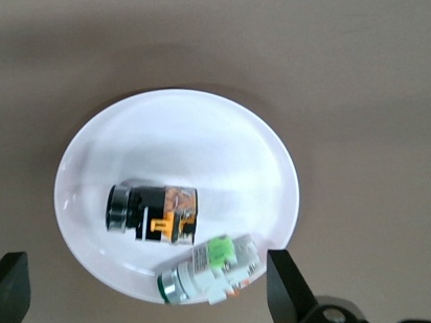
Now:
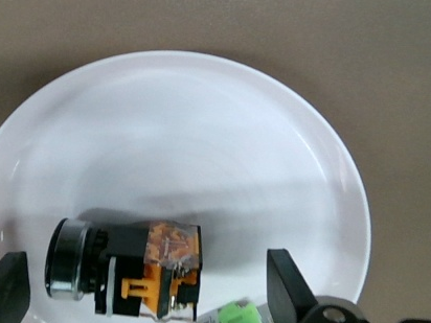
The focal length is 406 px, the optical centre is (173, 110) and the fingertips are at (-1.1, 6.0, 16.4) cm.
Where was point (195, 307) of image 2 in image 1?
[193, 236]
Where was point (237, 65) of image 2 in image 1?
[224, 99]
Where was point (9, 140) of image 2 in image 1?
[82, 138]
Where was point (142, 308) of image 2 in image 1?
[162, 237]
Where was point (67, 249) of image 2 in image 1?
[118, 203]
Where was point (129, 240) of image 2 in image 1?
[155, 198]
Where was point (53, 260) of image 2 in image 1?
[111, 209]
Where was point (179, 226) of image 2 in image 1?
[184, 190]
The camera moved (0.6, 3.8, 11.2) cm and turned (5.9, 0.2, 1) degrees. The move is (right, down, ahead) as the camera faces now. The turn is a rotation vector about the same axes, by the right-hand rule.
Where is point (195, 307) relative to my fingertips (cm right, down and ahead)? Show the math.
Same point in image 1: (193, 236)
Lens distortion: small
With the camera's turn undone = (193, 236) rotated by (-5.9, -0.2, -1) degrees = (195, 283)
Shift in y = 283 − 307 = -24 px
Pixels from centre = 283 − 110 = 173 px
Depth = (focal length × move down − pixels from centre × move ahead) / shift = (406 × 3.8 − 173 × 11.2) / (-24) = (1542.8 − 1937.6) / (-24) = -394.8 / (-24) = 16.4 cm
Right of the camera = (x − centre x) × depth / focal length = (195 − 173) × 16.4 / 406 = 0.9 cm
Down from the camera = (y − centre y) × depth / focal length = (307 − 110) × 16.4 / 406 = 8.0 cm
From the fingertips = (right, down, depth) − fingertips = (0.9, 8.0, 16.4) − (-1.1, 6.0, 16.4) = (2.0, 2.0, 0.0) cm
Would closing now pinch that exact spot? no
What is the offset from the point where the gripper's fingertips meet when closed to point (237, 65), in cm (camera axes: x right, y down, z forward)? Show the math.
Same point in image 1: (224, 99)
Lens distortion: small
With the camera's turn undone = (224, 99) rotated by (-5.9, -0.2, -1) degrees = (223, 140)
Shift in y = 140 − 65 = 75 px
Pixels from centre = 140 − 110 = 30 px
Depth = (focal length × move down − pixels from centre × move ahead) / shift = (406 × 3.8 − 30 × 11.2) / 75 = (1542.8 − 336) / 75 = 1206.8 / 75 = 16.1 cm
Right of the camera = (x − centre x) × depth / focal length = (237 − 173) × 16.1 / 406 = 2.5 cm
Down from the camera = (y − centre y) × depth / focal length = (65 − 110) × 16.1 / 406 = -1.8 cm
From the fingertips = (right, down, depth) − fingertips = (2.5, -1.8, 16.1) − (-1.1, 6.0, 16.4) = (3.6, -7.8, -0.3) cm
Would closing now pinch that exact spot? no
